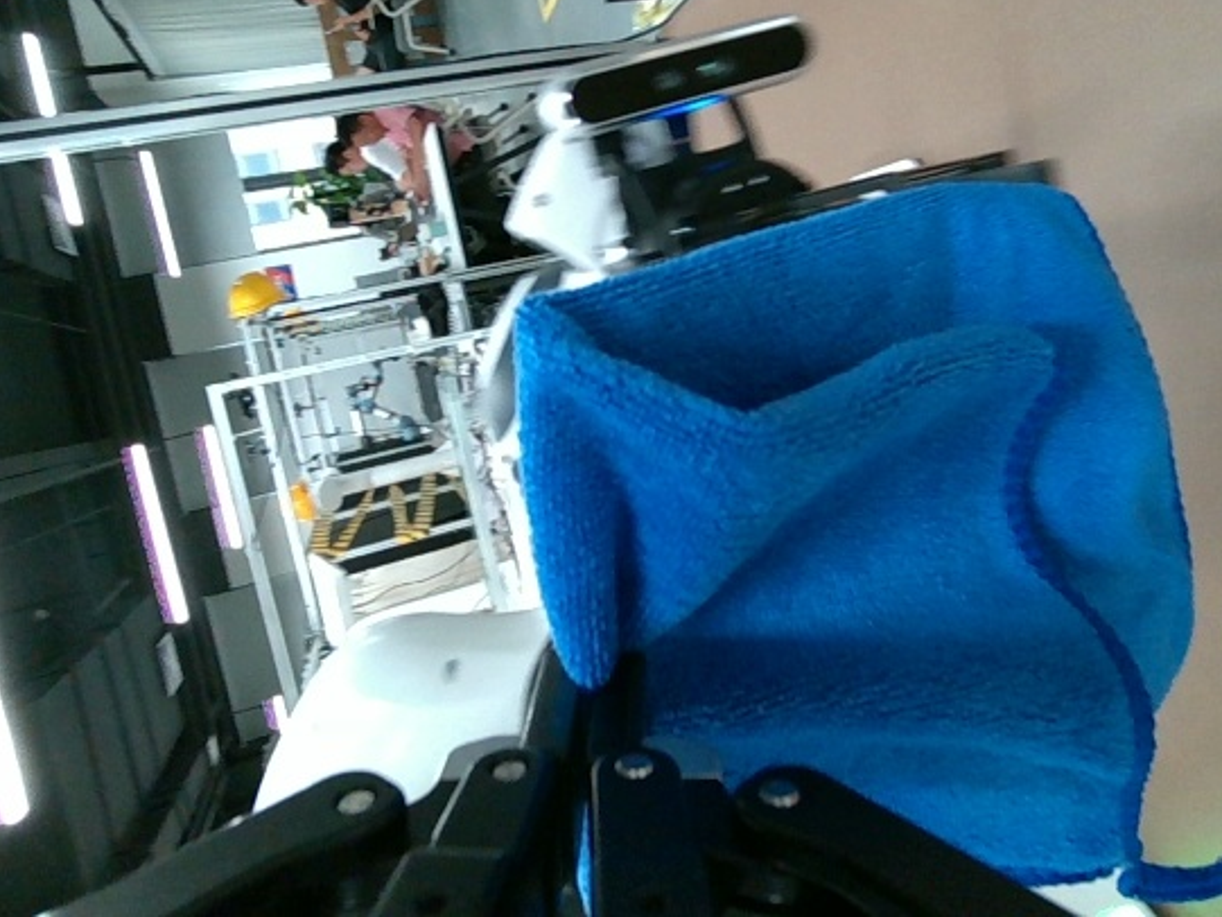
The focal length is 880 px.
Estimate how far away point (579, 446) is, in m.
0.14
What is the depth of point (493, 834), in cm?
10.0
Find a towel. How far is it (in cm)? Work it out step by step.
Position in the image: (850, 455)
Edges: (552, 627), (1185, 522)
Apparent size = sqrt((1185 - 552)**2 + (627 - 522)**2) = 642 px
Physical size ~ 10.8 cm
Depth = focal length * physical size / apparent size = 880 * 10.8 / 642 = 14.8 cm
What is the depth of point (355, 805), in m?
0.11
